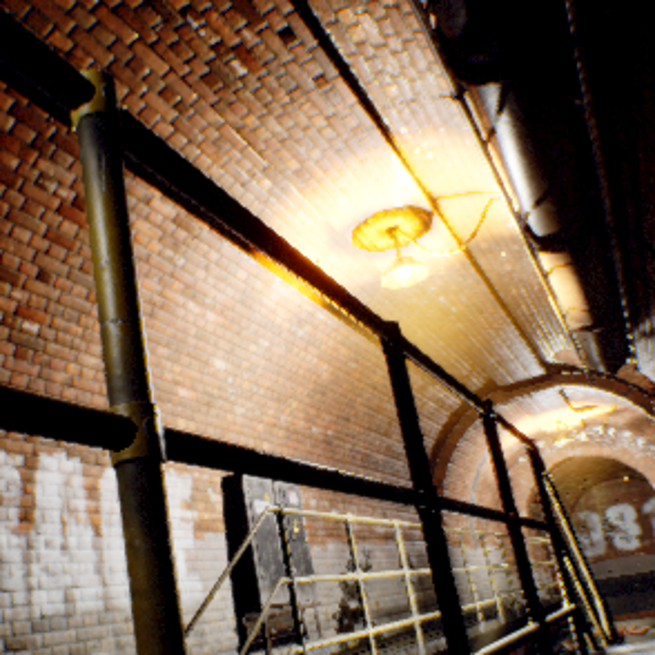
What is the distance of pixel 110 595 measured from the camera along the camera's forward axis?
16.4 ft

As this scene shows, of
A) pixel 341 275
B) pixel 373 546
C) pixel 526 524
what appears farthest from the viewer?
pixel 373 546

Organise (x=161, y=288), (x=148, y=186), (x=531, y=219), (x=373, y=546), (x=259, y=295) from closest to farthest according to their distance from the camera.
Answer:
1. (x=531, y=219)
2. (x=148, y=186)
3. (x=161, y=288)
4. (x=259, y=295)
5. (x=373, y=546)

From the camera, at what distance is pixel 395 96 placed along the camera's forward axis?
5.33m

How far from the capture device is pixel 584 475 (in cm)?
2820

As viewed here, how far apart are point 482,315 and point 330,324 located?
227 centimetres

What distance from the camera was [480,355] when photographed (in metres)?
10.8

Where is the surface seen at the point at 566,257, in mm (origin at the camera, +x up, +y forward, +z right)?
(454, 5331, 1684)

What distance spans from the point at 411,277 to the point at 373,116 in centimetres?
180

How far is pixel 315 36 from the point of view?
460cm

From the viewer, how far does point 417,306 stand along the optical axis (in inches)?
341

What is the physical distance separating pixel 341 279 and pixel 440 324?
2183mm

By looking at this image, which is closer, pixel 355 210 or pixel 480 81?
pixel 480 81

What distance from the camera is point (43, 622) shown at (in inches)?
172

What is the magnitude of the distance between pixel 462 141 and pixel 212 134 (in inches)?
74.9

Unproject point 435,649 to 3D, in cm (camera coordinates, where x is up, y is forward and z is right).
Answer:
(-332, 698, 111)

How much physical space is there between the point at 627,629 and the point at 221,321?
12.6m

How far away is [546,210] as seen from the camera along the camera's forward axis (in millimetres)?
4654

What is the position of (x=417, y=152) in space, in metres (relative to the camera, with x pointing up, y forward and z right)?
(1.33, 6.01, 0.69)

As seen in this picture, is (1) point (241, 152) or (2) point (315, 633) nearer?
(1) point (241, 152)

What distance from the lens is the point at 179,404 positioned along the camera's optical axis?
639cm

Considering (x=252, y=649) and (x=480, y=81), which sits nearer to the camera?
(x=480, y=81)

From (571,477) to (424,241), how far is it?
23063mm
